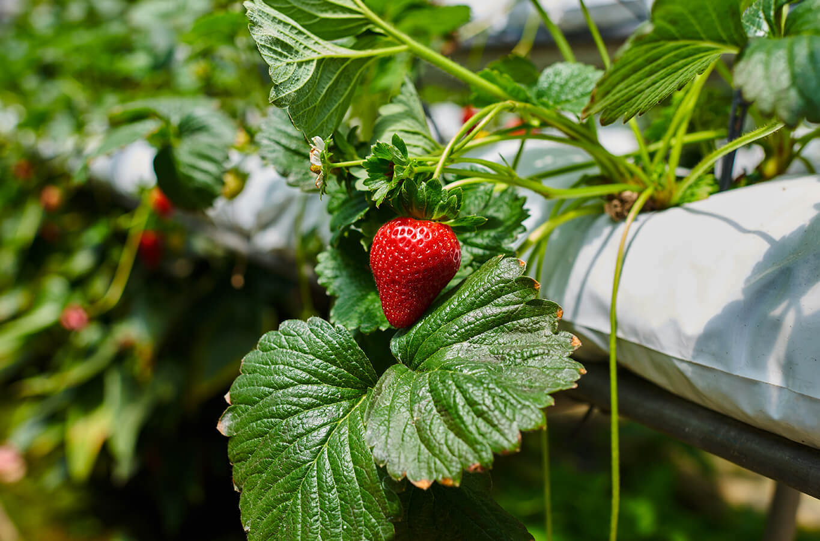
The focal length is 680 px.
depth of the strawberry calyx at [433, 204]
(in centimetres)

Roughly 24.9 centimetres

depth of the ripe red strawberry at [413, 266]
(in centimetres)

Roughly 24.5 centimetres

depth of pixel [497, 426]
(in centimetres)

Roughly 21.8 centimetres

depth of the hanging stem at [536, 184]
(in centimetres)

Roughly 30.2 centimetres

